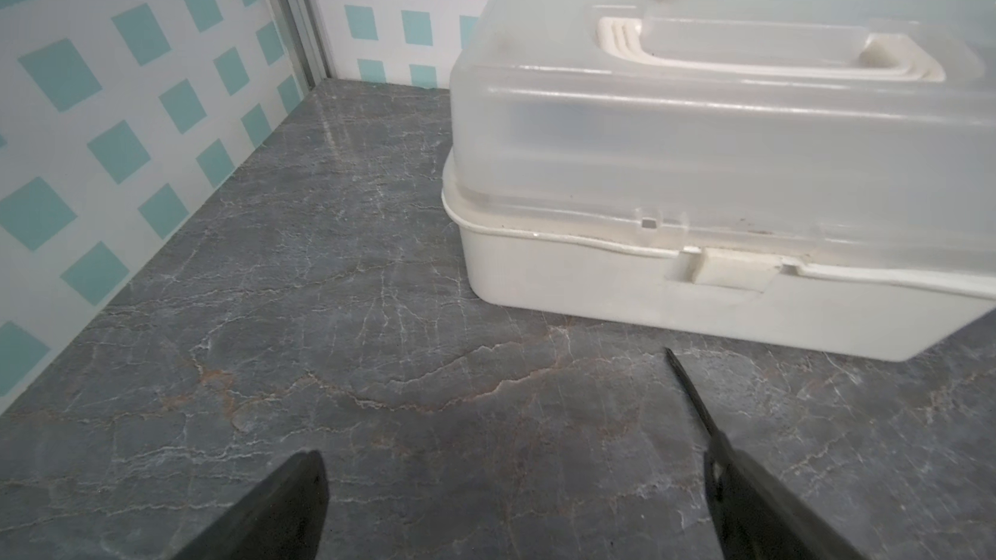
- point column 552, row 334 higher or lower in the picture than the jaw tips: higher
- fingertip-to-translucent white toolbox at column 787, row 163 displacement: 101 millimeters right, 50 millimeters up, 82 millimeters forward
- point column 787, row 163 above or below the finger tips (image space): above
